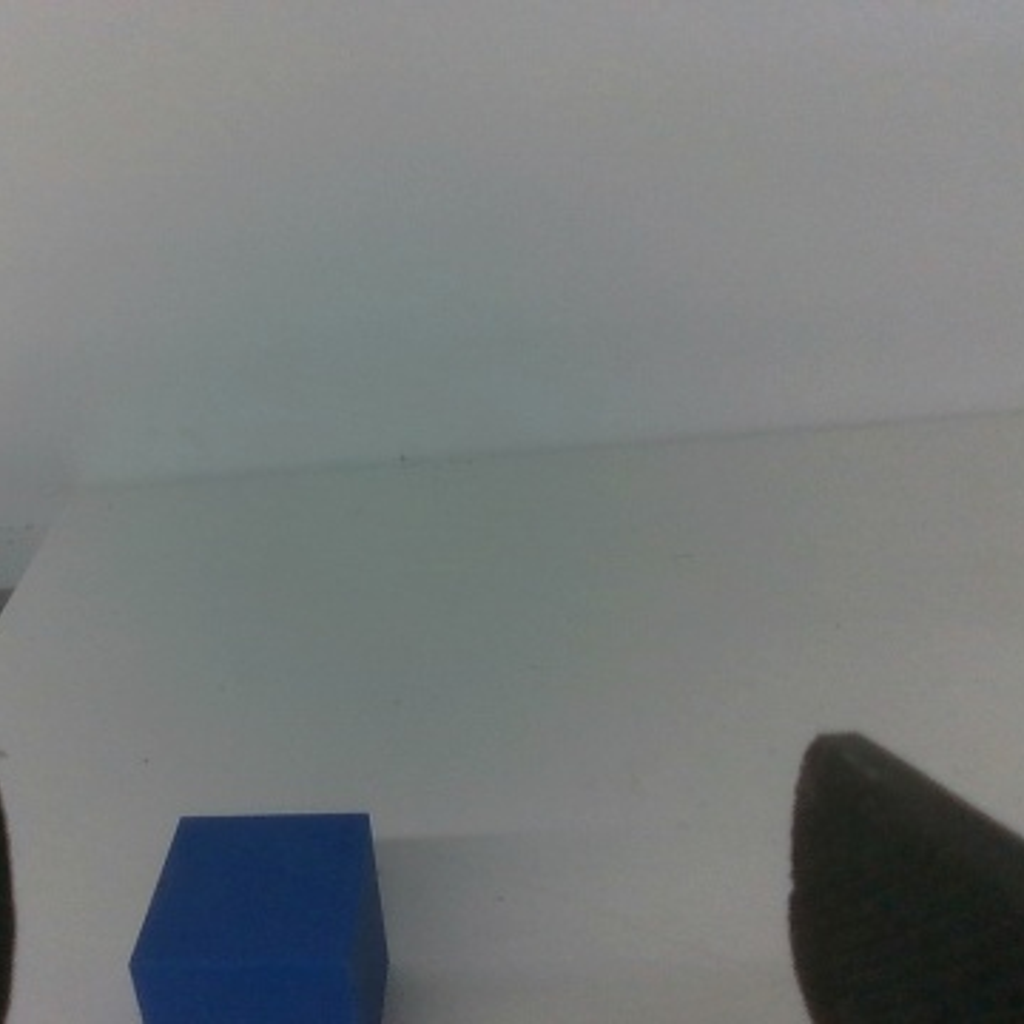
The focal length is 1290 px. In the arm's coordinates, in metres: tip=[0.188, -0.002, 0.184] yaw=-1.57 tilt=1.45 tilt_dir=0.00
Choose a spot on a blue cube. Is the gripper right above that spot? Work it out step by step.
Blue cube: pixel (260, 942)
Going straight down, the gripper lands: below the image
Error right in the image ≈ -0.036 m
Error up in the image ≈ 0.124 m
Image right, in the arm's axes = (cos(yaw), sin(yaw)) = (cos(-1.57), sin(-1.57)) = (0.001, -1.000)
Image up, in the arm's axes = (-sin(yaw), cos(yaw)) = (1.000, 0.001)
Move = error right * image right + error up * image up = -0.036 * (0.001, -1.000) + 0.124 * (1.000, 0.001) = (0.124, 0.036) m
Goal = tip + move = (0.188, -0.002) + (0.124, 0.036) = (0.312, 0.034) m
Length of the move = sqrt(0.124^2 + 0.036^2) = 0.129 m
Lined up (within 0.02 m)? 0.129 >= 0.02, so no
